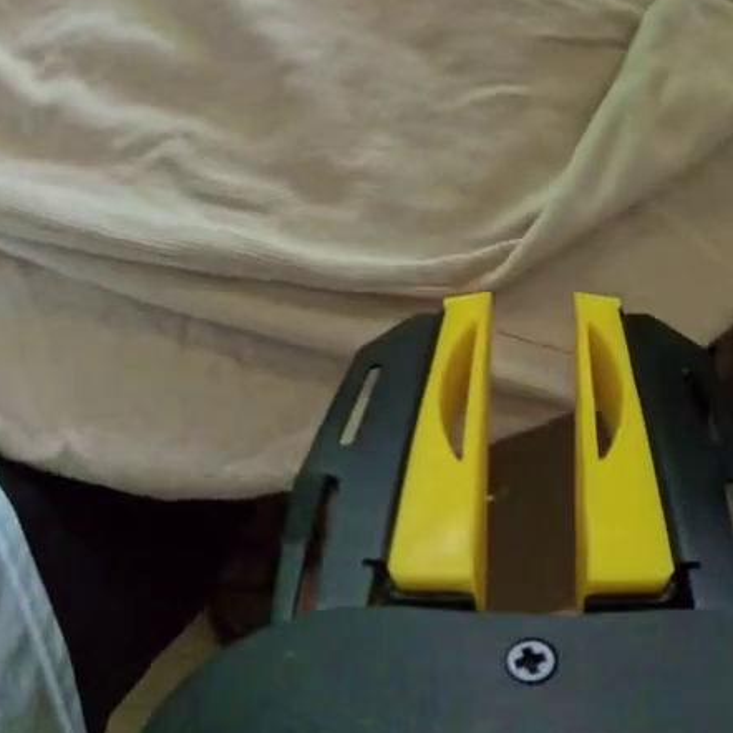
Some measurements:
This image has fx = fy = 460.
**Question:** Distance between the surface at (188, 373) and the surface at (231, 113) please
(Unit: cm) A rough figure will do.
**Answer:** 14

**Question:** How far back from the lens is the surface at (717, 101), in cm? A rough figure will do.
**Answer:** 23

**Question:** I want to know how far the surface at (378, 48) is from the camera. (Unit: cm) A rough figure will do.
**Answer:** 24

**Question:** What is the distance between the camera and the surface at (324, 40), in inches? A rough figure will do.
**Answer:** 9

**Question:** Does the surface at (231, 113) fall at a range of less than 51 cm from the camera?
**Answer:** yes

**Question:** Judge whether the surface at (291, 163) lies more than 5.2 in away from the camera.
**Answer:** yes

